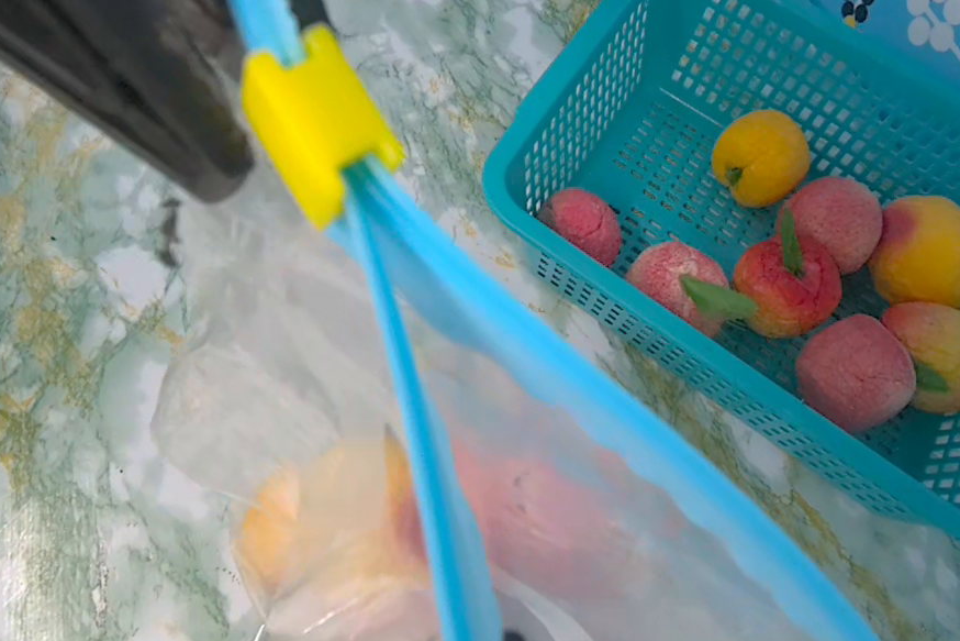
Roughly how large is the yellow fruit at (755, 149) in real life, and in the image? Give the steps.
Actual size ~ 6.0 cm
Edge pixels: (733, 122), (790, 190)
Size in the image = sqrt((790 - 733)**2 + (190 - 122)**2) = 89 px
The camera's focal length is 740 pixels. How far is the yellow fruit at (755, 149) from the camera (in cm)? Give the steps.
Distance = focal length * actual size / size in the image = 740 * 6.0 / 89 = 49.9 cm
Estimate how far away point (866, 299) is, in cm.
52.4
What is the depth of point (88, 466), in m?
0.430
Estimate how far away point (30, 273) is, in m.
0.475
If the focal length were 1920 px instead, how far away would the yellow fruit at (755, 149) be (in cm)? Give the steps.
Distance = focal length * actual size / size in the image = 1920 * 6.0 / 89 = 129.4 cm
